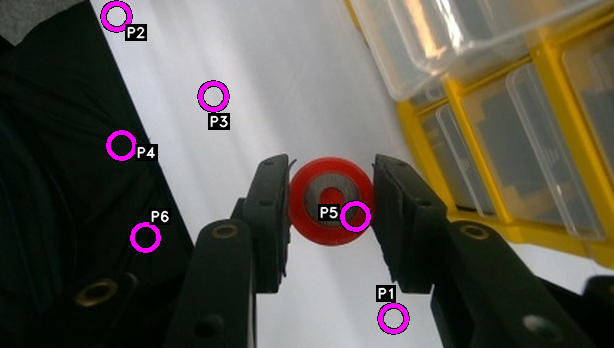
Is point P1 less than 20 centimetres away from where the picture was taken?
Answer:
no
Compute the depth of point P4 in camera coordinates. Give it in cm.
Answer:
Looks like 42.0 centimetres.
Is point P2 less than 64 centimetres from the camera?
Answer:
yes
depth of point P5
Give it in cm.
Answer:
Depth: 9.0 centimetres.
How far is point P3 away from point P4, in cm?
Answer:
15.6 centimetres or so.
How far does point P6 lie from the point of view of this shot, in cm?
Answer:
Maybe 42.4 centimetres.
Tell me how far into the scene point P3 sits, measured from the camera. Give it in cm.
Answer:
Point P3 sits about 37.4 centimetres away.
